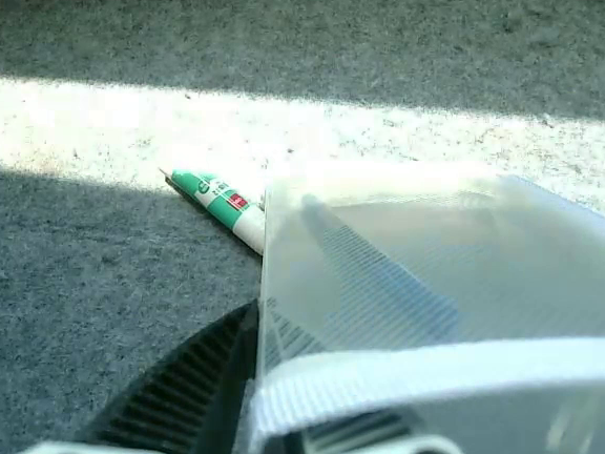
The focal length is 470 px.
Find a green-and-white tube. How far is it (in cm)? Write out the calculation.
Pixel: (242, 215)
Edges: (211, 212), (231, 187)
Apparent span = sqrt((231 - 211)^2 + (212 - 187)^2) = 32 px
Physical span: about 1.8 cm
Depth = focal length * physical span / apparent span = 470 * 1.8 / 32 = 26.4 cm
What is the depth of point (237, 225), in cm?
25.9
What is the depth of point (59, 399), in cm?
26.2
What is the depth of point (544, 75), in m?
0.285
